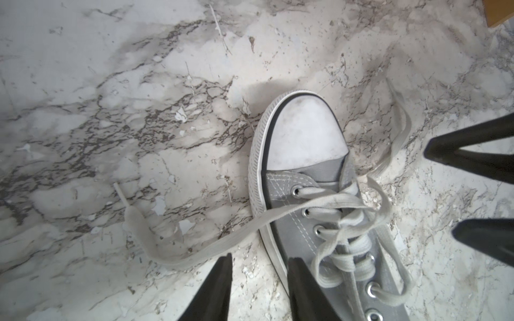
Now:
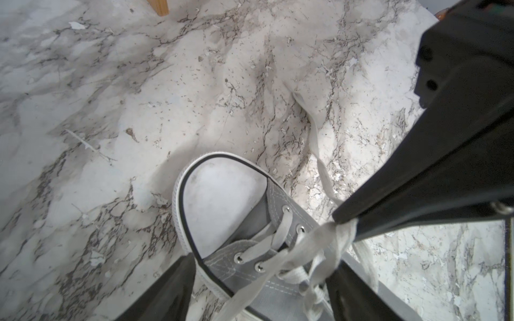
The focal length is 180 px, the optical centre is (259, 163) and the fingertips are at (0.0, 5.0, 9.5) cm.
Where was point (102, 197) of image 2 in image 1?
[208, 73]
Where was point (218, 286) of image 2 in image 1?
[264, 201]
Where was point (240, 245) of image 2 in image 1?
[307, 180]
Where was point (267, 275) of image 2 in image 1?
[307, 222]
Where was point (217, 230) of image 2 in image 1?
[294, 155]
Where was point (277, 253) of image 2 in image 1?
[331, 210]
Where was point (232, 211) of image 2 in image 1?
[314, 149]
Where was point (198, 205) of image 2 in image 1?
[291, 124]
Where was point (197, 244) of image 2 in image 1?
[270, 155]
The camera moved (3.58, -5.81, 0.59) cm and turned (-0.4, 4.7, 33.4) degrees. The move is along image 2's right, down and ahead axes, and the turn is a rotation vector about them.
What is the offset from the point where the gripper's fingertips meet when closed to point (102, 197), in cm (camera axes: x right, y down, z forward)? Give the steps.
Match in image 1: (208, 73)
Lens distortion: small, but non-square pixels can throw off triangulation
Estimated depth ≈ 14.2 cm
Right of the camera ≈ -12.4 cm
Down from the camera ≈ 2.5 cm
From the fingertips = (right, down, depth) − fingertips = (-12.4, 2.5, 14.2) − (0.0, 5.0, 9.5) = (-12.4, -2.5, 4.7) cm
If I closed now, would that point be between the fingertips? no
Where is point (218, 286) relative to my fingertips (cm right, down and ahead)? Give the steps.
Match in image 1: (264, 201)
Lens distortion: small
Without the rotation = (264, 201) rotated by (0.4, -4.7, -33.4) degrees = (270, 195)
Shift in y = 195 − 286 = -91 px
Pixels from centre = 195 − 163 = 32 px
Depth = (focal length × move down − pixels from centre × move ahead) ÷ shift = (180 × (-5.81) − 32 × 0.59) ÷ (-91) = (-1045.8 − 18.88) ÷ (-91) = -1064.68 ÷ (-91) = 11.7 cm
Right of the camera ≈ -2.7 cm
Down from the camera ≈ 7.5 cm
From the fingertips = (right, down, depth) − fingertips = (-2.7, 7.5, 11.7) − (0.0, 5.0, 9.5) = (-2.7, 2.5, 2.2) cm
If I closed now, would that point be between the fingertips? no
